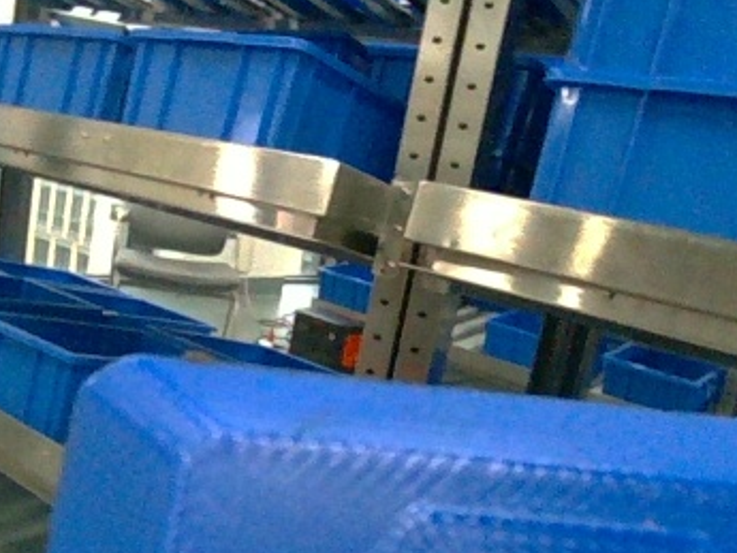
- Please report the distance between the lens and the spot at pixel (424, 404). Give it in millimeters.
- The camera is 73 mm from the spot at pixel (424, 404).
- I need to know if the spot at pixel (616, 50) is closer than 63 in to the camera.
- yep
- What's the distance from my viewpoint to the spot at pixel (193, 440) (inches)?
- 2.4 in from the camera.
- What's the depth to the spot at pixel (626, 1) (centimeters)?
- I'd estimate 96.1 cm.
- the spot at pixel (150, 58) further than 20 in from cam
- yep
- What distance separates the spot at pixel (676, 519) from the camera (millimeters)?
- I'd say 66 mm.
